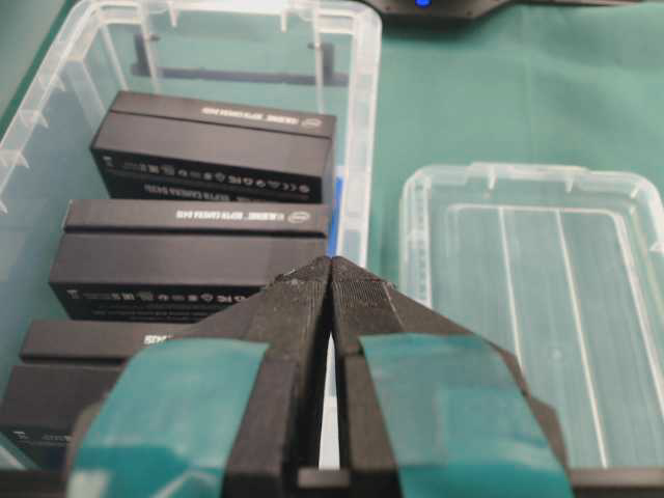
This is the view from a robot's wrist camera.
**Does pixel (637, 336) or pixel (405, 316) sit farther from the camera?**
Pixel (637, 336)

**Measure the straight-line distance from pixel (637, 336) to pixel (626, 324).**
Approx. 11 millimetres

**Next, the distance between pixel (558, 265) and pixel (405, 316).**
Approx. 408 millimetres

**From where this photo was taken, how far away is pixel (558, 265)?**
Approx. 480 millimetres

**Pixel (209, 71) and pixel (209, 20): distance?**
Approx. 37 millimetres

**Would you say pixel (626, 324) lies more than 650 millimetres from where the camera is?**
No

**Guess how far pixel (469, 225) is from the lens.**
Approx. 502 millimetres

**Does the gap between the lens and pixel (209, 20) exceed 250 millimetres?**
Yes

